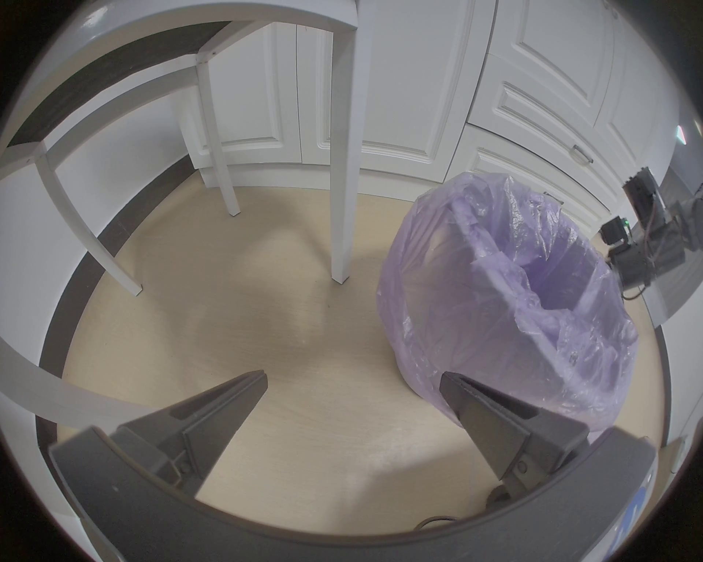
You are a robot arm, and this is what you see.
[INFO] the spot at (x=181, y=255) distance from lens: 14.6 inches
[INFO] measured distance the spot at (x=181, y=255) to the spot at (x=389, y=153): 23.2 inches
[INFO] deeper of the spot at (x=197, y=350) and the spot at (x=288, y=253): the spot at (x=288, y=253)
[INFO] the spot at (x=389, y=153) compared to the spot at (x=205, y=359), nearer: the spot at (x=205, y=359)
[INFO] more remote of the spot at (x=249, y=332) and the spot at (x=303, y=442): the spot at (x=249, y=332)
